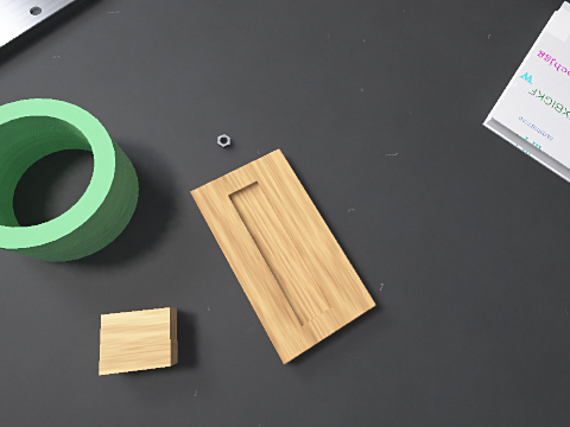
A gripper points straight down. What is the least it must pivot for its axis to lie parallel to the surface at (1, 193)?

0 deg

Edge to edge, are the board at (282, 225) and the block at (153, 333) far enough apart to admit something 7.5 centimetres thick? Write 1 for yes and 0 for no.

0

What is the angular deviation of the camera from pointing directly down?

17 deg

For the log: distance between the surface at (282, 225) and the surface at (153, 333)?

11.3 centimetres

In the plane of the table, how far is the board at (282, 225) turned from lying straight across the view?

60 deg

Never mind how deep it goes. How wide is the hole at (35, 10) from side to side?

0.9 centimetres

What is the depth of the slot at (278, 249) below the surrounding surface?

0.4 centimetres

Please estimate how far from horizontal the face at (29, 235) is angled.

0 deg

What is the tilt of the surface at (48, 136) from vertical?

0 deg

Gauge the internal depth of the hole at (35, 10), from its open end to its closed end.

0.3 centimetres

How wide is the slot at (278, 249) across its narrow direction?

2.5 centimetres

